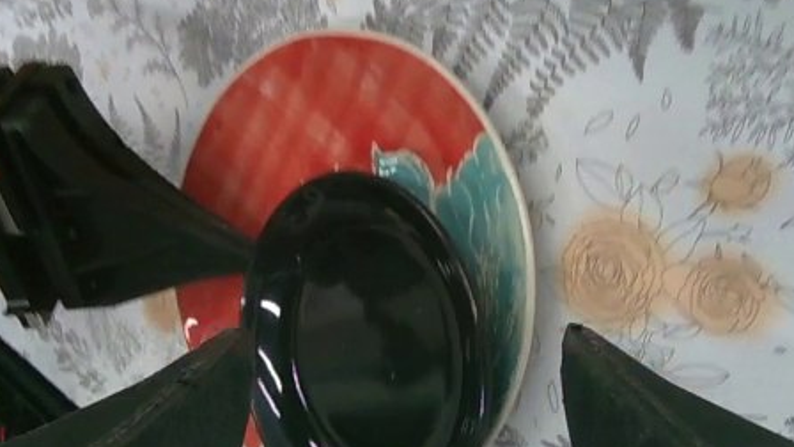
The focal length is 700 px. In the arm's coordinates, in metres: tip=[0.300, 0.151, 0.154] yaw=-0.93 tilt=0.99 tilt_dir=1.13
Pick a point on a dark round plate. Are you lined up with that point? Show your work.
Dark round plate: pixel (371, 403)
Going straight down, the gripper lands at: (628, 288)
Offset right in the image ≈ -0.101 m
Offset up in the image ≈ -0.053 m
Image right, in the arm's axes = (cos(yaw), sin(yaw)) = (cos(-0.93), sin(-0.93)) = (0.598, -0.802)
Image up, in the arm's axes = (-sin(yaw), cos(yaw)) = (0.802, 0.598)
Move = offset right * image right + offset up * image up = -0.101 * (0.598, -0.802) + (-0.053) * (0.802, 0.598) = (-0.103, 0.049) m
New position = tip + move = (0.300, 0.151) + (-0.103, 0.049) = (0.197, 0.200) m
Distance to move = sqrt((-0.103)^2 + 0.049^2) = 0.114 m
Lined up (within 0.02 m)? 0.114 >= 0.02, so no
